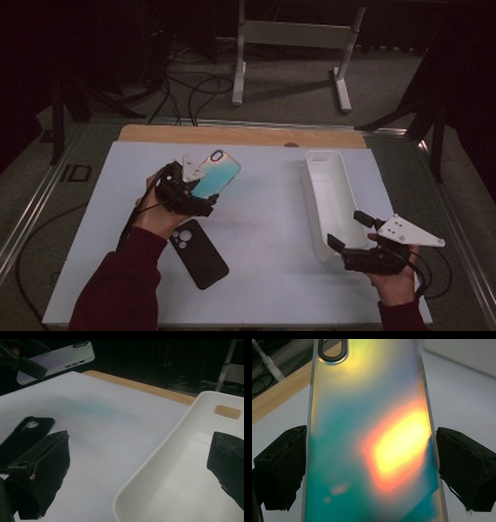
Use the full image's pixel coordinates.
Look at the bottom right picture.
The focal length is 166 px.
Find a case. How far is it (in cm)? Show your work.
Position in the image: (373, 433)
Edges: (308, 430), (431, 430)
Size in pixels = 431 - 308 = 123 px
Real size ~ 6.4 cm
Distance from the camera = focal length * real size / size in pixels = 166 * 6.4 / 123 = 8.6 cm
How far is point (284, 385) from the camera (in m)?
0.394
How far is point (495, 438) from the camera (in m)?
0.224
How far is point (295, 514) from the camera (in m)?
0.223
